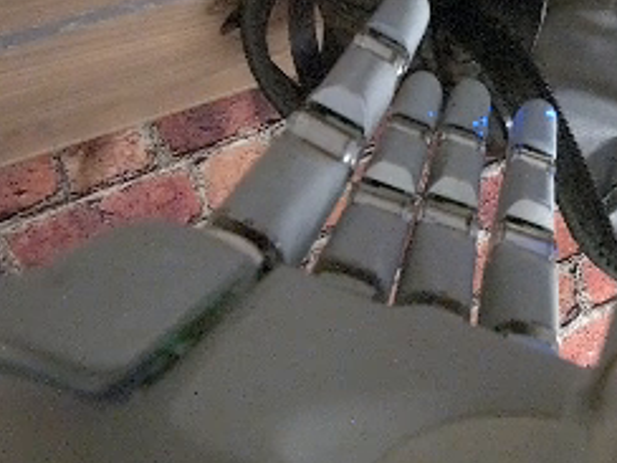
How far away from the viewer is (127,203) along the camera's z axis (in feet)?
2.40

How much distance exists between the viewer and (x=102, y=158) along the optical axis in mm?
730

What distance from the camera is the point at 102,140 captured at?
0.73 metres

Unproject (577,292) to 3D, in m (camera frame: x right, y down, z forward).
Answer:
(0.333, 0.074, 0.651)

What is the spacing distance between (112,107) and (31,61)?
0.438 ft

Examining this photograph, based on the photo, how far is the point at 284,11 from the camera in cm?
49.6

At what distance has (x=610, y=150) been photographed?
0.921 feet

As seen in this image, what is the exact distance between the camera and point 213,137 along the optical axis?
72.2cm

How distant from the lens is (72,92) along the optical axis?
1.879ft

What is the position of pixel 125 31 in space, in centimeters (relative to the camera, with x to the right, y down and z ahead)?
(-13.3, -14.6, 49.1)

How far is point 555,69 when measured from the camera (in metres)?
0.27

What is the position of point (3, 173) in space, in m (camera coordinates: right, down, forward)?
(-0.307, -0.064, 0.736)

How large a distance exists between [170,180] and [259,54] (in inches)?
11.11

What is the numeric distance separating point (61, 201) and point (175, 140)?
0.13m

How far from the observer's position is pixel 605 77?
0.873 ft

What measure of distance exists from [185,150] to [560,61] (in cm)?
52.6
